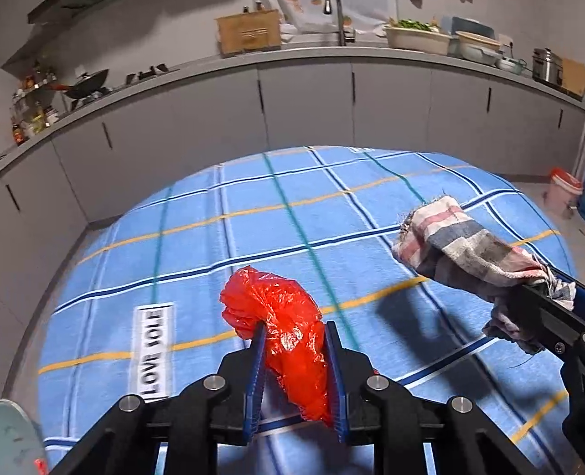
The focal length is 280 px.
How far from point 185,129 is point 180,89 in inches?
8.13

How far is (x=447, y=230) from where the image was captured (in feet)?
0.445

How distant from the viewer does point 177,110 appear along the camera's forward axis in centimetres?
116.2

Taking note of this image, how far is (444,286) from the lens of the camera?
0.216 m

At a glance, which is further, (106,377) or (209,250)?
(209,250)

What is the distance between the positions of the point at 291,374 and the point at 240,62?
4.193ft

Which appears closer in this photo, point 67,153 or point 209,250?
point 209,250

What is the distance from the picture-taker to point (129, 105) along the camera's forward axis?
3.620 ft

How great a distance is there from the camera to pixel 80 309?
220mm

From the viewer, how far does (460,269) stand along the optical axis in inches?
4.87

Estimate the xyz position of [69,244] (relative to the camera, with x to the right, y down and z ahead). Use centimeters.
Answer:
(-131.4, 0.9, 128.3)

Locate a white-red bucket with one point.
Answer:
[562,189]

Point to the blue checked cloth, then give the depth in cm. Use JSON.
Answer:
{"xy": [248, 216], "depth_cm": 32.2}

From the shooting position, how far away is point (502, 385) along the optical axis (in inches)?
5.32

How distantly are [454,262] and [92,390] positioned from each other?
26.2 cm

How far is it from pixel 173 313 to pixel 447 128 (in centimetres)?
157.8

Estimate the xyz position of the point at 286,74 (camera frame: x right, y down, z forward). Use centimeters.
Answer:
(-2.9, -73.4, 111.7)

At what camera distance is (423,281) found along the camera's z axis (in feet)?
0.738

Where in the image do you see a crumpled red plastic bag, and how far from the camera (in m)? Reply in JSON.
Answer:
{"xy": [280, 312], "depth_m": 0.114}

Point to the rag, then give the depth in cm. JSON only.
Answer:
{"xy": [458, 244], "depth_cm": 12.5}

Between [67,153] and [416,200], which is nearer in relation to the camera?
[416,200]
